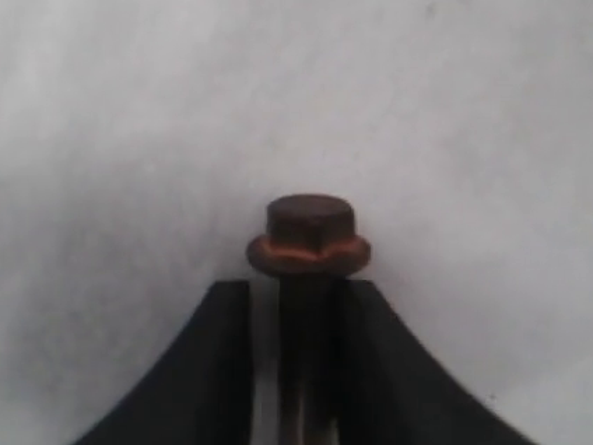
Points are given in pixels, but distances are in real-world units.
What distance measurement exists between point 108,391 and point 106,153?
4.0 centimetres

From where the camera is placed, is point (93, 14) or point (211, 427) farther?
point (93, 14)

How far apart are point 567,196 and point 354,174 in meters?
0.041

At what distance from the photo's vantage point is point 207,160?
0.114m

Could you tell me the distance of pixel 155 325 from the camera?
118mm

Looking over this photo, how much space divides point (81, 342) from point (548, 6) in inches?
3.89

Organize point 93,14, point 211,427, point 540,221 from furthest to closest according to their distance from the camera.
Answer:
point 540,221 > point 93,14 > point 211,427

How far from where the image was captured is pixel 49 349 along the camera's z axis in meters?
0.115

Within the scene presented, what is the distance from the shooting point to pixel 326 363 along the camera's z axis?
115 mm

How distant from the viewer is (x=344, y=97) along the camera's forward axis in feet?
0.381

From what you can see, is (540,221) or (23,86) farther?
(540,221)

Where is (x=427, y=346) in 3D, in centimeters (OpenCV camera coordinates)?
(2.4, 2.2, 13.0)

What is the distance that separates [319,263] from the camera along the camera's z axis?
10.7 cm

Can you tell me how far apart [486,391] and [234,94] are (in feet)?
0.239

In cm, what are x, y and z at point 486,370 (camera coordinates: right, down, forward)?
(3.5, 2.7, 13.3)

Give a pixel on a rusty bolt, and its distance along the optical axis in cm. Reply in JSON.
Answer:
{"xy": [309, 238], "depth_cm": 10.7}

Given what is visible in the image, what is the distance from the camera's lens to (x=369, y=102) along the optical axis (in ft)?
0.385

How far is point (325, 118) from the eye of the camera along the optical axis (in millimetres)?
116
